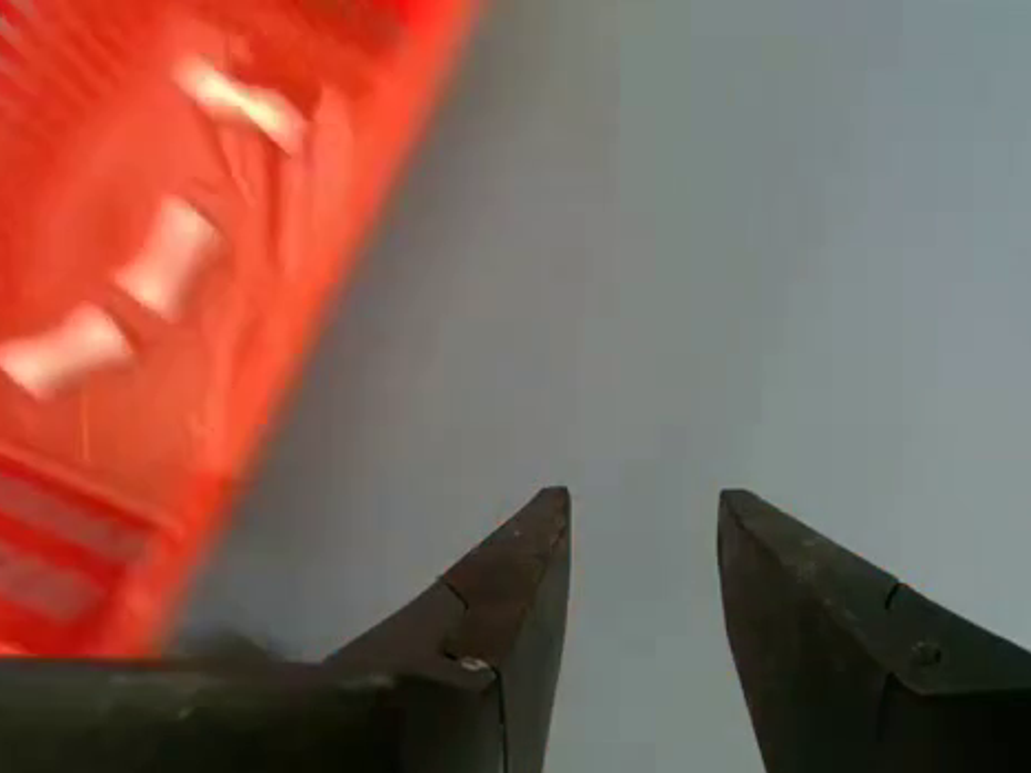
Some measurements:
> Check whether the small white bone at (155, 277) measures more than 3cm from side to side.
no
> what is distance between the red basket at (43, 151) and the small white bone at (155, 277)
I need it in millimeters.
~40mm
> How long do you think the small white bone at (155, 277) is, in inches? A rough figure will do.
~1in
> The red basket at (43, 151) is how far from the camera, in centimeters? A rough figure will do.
~17cm
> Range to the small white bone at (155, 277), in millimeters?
~168mm
